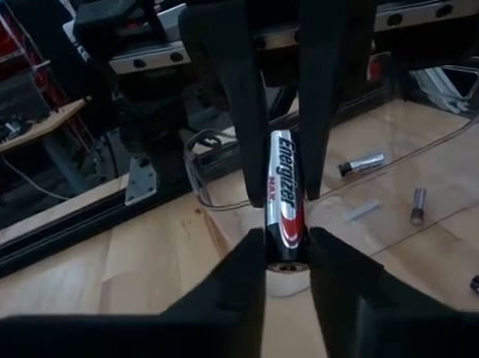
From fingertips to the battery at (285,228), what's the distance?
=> approx. 0.8 cm
